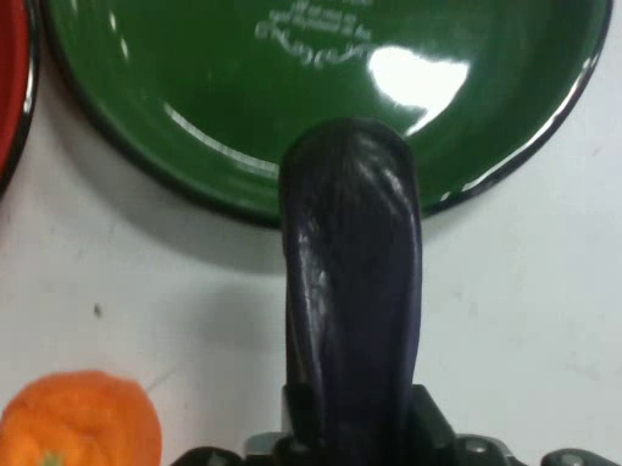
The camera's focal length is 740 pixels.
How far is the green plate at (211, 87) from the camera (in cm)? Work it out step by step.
Real span ≈ 18.1 cm
Edge pixels: (87, 113), (568, 113)
Span in the image = 568 - 87 = 481 px
Distance from the camera = focal length · real span / span in the image = 740 · 18.1 / 481 = 27.8 cm
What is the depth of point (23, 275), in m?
0.300
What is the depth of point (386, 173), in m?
0.168
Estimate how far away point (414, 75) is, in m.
0.305
